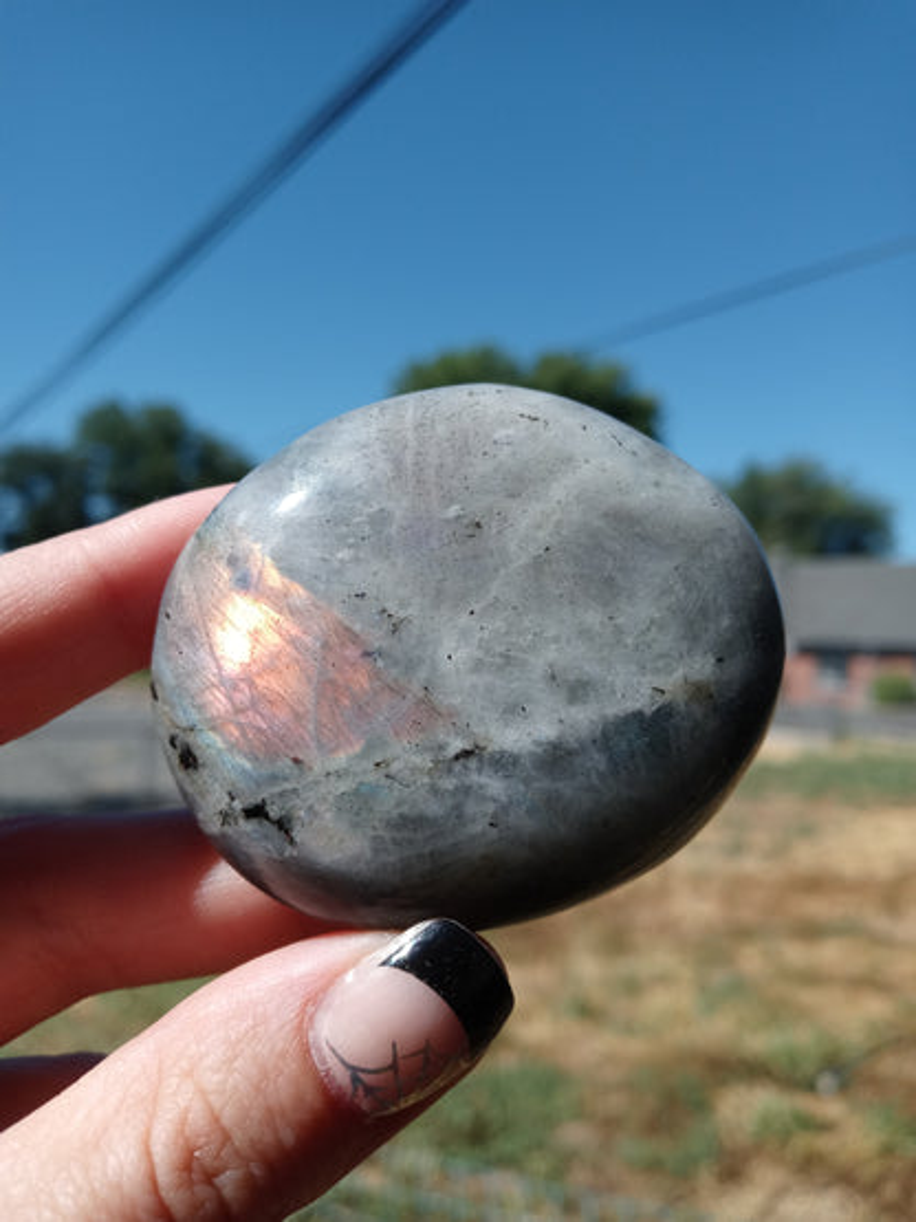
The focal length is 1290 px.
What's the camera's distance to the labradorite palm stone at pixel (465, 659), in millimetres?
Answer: 115 millimetres.
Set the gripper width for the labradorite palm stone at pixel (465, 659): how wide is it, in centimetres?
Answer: 5.7 centimetres.
